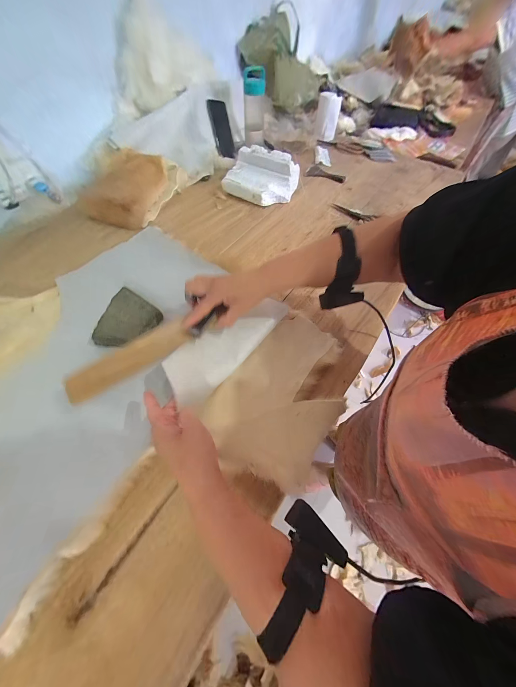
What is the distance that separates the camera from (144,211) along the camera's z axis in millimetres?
606

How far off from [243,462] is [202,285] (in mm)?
292

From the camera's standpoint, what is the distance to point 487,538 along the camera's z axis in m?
0.159

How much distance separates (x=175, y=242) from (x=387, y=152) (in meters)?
0.982

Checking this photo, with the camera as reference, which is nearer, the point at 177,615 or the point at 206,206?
the point at 177,615

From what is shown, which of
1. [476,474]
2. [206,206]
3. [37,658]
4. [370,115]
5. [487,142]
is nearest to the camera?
[476,474]

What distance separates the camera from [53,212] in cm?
61.2

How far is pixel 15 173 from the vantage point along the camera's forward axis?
543 mm

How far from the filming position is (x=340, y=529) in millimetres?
1041

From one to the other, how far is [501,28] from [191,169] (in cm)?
158.5

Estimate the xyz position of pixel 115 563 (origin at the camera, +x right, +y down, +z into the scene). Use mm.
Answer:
(-188, 291, 294)

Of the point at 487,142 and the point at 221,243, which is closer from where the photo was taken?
the point at 221,243

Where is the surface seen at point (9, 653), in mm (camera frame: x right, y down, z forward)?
(-277, 345, 248)

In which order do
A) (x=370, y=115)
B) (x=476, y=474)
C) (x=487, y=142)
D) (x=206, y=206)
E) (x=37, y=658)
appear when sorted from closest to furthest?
(x=476, y=474) → (x=37, y=658) → (x=206, y=206) → (x=370, y=115) → (x=487, y=142)

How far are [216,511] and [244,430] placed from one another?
5.26 inches

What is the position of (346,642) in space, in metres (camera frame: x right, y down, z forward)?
(0.070, 0.238, 0.176)

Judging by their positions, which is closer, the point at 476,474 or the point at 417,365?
the point at 476,474

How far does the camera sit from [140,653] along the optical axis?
0.258 metres

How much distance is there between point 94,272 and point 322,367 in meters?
0.542

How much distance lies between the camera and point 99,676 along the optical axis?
24.9 centimetres

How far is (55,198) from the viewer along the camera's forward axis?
604 mm

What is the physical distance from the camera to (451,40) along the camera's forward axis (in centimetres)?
118.2

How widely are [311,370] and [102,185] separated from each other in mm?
743
